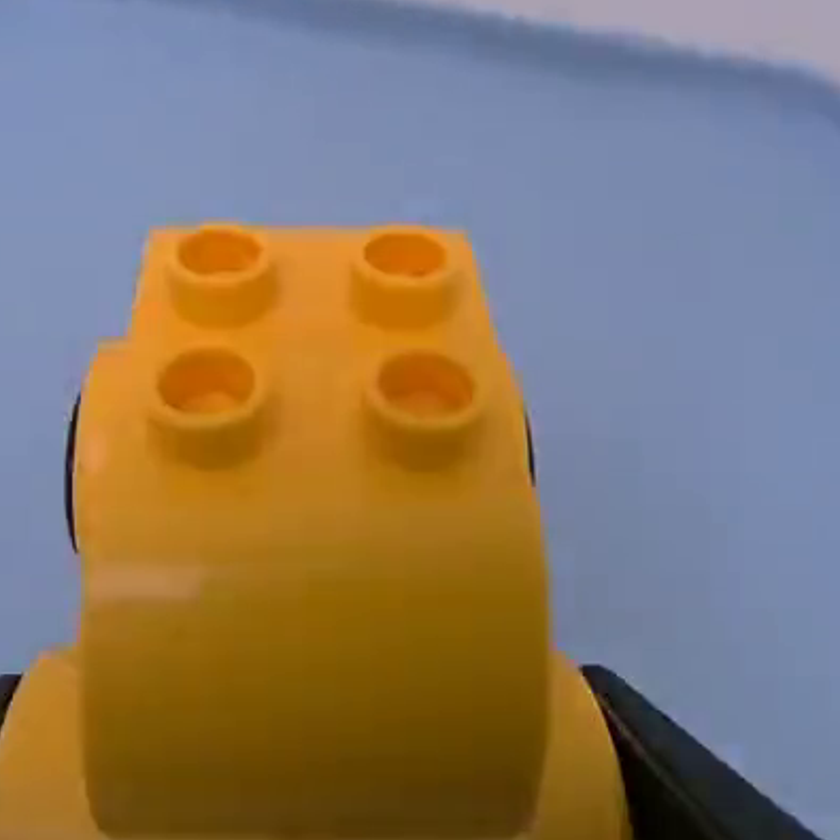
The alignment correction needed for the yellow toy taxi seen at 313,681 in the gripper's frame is 0.000m to the right and 0.028m up.
